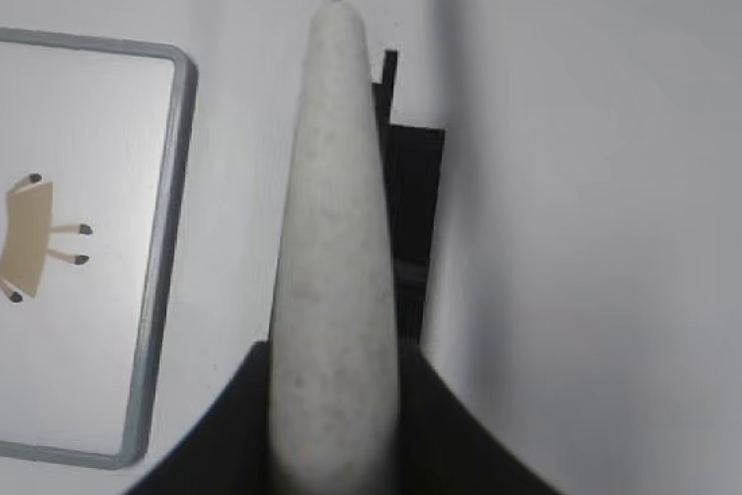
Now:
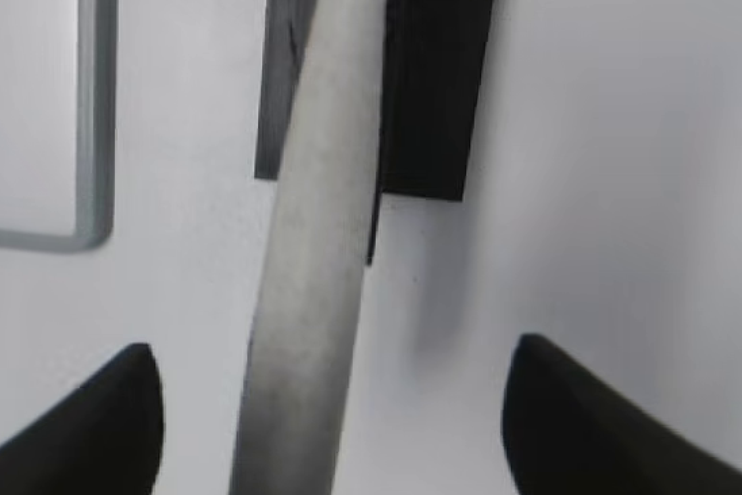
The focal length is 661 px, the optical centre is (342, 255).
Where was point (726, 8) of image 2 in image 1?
[581, 301]
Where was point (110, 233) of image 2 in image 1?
[145, 449]
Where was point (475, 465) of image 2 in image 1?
out of view
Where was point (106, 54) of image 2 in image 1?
[159, 319]
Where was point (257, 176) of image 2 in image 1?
hidden
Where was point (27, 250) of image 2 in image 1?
[79, 462]
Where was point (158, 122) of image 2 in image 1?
[191, 366]
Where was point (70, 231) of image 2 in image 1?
[116, 448]
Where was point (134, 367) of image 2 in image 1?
on the gripper
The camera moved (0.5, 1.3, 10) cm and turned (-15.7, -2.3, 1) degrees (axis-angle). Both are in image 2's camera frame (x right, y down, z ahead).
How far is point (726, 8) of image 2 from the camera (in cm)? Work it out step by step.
In image 1: (581, 301)
Lens distortion: small
With the camera's turn undone = (581, 301) rotated by (15.7, 2.3, -1) degrees = (616, 113)
Shift in x = 616 - 726 = -110 px
Pixels from centre = 616 - 342 = 274 px
Depth = (focal length × move right - pixels from centre × move ahead) / shift = (661 × 0.5 - 274 × 10) / (-110) = (330.5 - 2740) / (-110) = -2409.5 / (-110) = 21.9 cm
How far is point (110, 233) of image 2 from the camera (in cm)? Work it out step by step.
In image 1: (145, 449)
Lens distortion: small
With the camera's turn undone = (145, 449) rotated by (15.7, 2.3, -1) degrees = (183, 265)
Shift in x = 183 - 110 = 73 px
Pixels from centre = 183 - 342 = -159 px
Depth = (focal length × move right - pixels from centre × move ahead) / shift = (661 × 0.5 - (-159) × 10) / 73 = (330.5 - (-1590)) / 73 = 1920.5 / 73 = 26.3 cm
